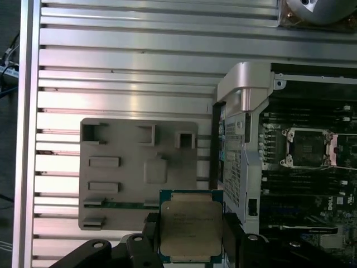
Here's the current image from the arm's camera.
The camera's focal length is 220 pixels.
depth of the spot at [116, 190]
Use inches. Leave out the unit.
15.7
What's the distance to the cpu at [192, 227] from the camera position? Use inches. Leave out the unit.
5.9
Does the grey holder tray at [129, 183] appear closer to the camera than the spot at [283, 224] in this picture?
No
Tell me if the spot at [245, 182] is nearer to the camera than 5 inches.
No
